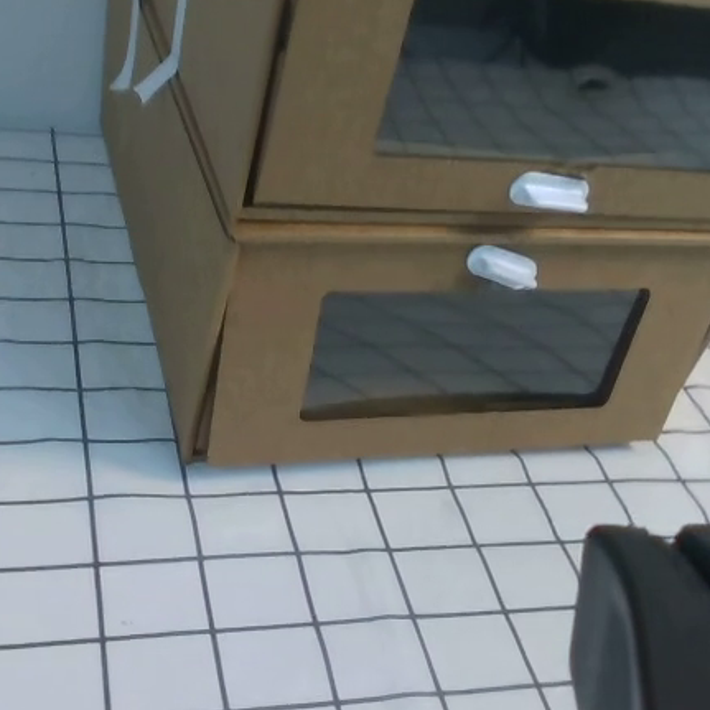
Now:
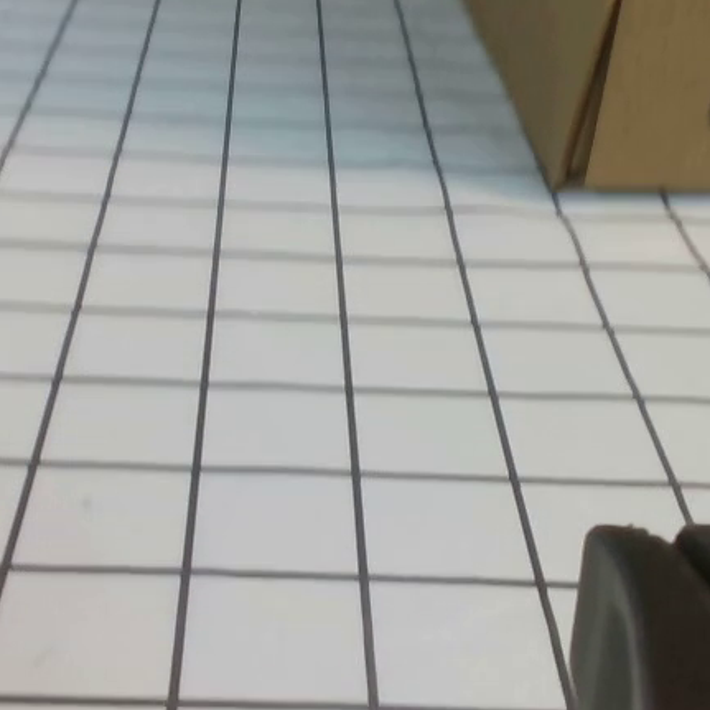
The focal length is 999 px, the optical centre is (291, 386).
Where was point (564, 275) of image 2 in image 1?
[183, 570]
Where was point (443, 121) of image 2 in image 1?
[96, 382]
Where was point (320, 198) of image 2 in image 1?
out of view
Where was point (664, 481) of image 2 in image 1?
out of view
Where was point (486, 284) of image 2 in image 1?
[116, 589]
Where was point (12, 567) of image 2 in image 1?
out of view
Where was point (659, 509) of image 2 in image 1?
out of view
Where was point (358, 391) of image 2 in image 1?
out of view
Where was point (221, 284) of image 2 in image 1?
out of view
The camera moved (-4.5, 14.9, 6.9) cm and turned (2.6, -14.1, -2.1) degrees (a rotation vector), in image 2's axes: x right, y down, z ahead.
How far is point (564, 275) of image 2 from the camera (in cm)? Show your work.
Same point in image 1: (183, 570)
Lens distortion: small
Corrected for the turn = (183, 570) rotated by (-2.6, 14.1, 2.1) degrees = (423, 619)
Disparity in y = 619 − 275 = 344 px
Pixels from centre = 619 − 386 = 233 px
Depth = (focal length × move down − pixels from centre × move ahead) / disparity = (999 × 14.9 − 233 × 6.9) / 344 = (14885.1 − 1607.7) / 344 = 13277.4 / 344 = 38.6 cm
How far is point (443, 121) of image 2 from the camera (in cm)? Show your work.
Same point in image 1: (96, 382)
Lens distortion: small
Corrected for the turn = (96, 382) rotated by (-2.6, 14.1, 2.1) degrees = (344, 425)
Disparity in y = 425 − 121 = 304 px
Pixels from centre = 425 − 386 = 39 px
Depth = (focal length × move down − pixels from centre × move ahead) / disparity = (999 × 14.9 − 39 × 6.9) / 304 = (14885.1 − 269.1) / 304 = 14616 / 304 = 48.1 cm
